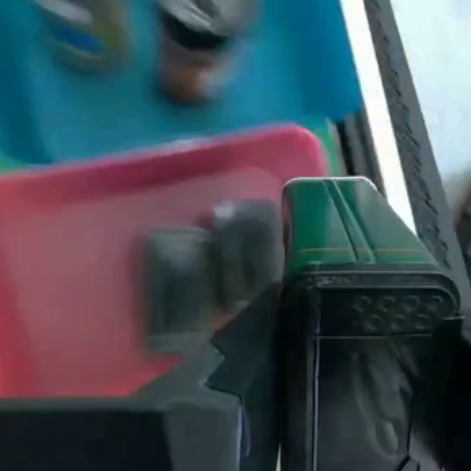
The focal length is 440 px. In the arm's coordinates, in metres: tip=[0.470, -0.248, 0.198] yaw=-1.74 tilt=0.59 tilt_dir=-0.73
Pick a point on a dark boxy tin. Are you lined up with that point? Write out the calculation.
Dark boxy tin: pixel (362, 275)
Where the gripper would land: (220, 293)
Error right in the image ≈ -0.012 m, ignoring height (the point only appears right of the landing spot because of the viewpoint)
Error up in the image ≈ 0.005 m
Image right, in the arm's axes = (cos(yaw), sin(yaw)) = (cos(-1.74), sin(-1.74)) = (-0.168, -0.986)
Image up, in the arm's axes = (-sin(yaw), cos(yaw)) = (0.986, -0.168)
Move = error right × image right + error up × image up = -0.012 × (-0.168, -0.986) + 0.005 × (0.986, -0.168) = (0.007, 0.011) m
Target = tip + move = (0.470, -0.248) + (0.007, 0.011) = (0.477, -0.237) m
Length of the move = √(0.007² + 0.011²) = 0.013 m
Lined up (within 0.02 m)? 0.013 < 0.02, so yes
